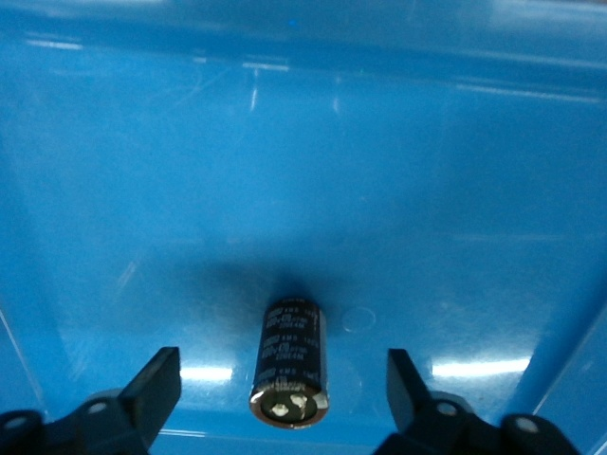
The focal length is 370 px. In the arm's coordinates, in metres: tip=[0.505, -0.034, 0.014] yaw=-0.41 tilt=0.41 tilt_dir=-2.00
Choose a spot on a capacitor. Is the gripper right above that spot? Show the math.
Capacitor: pixel (289, 364)
Going straight down, the gripper lands at: (283, 370)
Error right in the image ~ 0.005 m
Error up in the image ~ 0.024 m
Image right, in the arm's axes = (cos(yaw), sin(yaw)) = (cos(-0.41), sin(-0.41)) = (0.917, -0.399)
Image up, in the arm's axes = (-sin(yaw), cos(yaw)) = (0.399, 0.917)
Move = error right * image right + error up * image up = 0.005 * (0.917, -0.399) + 0.024 * (0.399, 0.917) = (0.014, 0.020) m
Goal = tip + move = (0.505, -0.034) + (0.014, 0.020) = (0.519, -0.014) m
Distance to move = sqrt(0.014**2 + 0.020**2) = 0.024 m
Lined up (within 0.02 m)? 0.024 >= 0.02, so no
